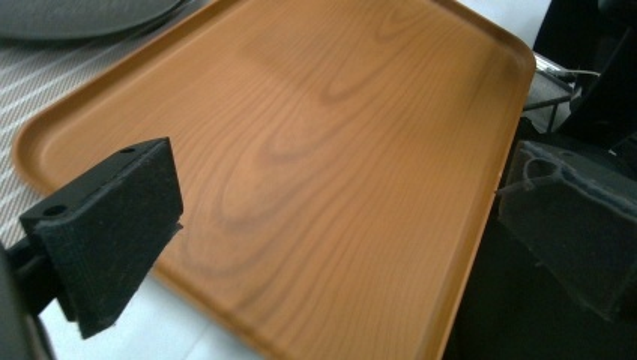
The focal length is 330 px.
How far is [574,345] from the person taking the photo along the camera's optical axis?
20.4 cm

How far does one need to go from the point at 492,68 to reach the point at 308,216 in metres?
0.252

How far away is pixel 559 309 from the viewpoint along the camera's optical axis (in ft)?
0.706

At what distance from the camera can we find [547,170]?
7.3cm

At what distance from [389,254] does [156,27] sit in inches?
9.55

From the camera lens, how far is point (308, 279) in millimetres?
189

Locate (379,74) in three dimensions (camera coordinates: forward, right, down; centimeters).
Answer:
(28.2, 5.2, -9.2)

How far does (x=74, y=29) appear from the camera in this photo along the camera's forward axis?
0.217 meters

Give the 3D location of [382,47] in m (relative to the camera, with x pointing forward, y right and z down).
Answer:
(0.298, 0.058, -0.122)

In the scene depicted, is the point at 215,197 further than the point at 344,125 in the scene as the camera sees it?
No

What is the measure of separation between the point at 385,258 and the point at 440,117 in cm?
13.8

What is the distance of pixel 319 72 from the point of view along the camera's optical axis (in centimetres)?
26.6

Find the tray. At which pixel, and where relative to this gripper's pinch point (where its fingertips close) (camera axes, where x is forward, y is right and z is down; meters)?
(338, 90), offset (0.154, 0.011, -0.067)

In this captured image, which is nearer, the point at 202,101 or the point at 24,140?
the point at 24,140

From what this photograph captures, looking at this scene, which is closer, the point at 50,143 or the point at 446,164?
the point at 50,143

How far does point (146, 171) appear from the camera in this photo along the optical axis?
0.074 m

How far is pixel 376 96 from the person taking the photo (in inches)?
10.57

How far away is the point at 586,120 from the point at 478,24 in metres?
0.201
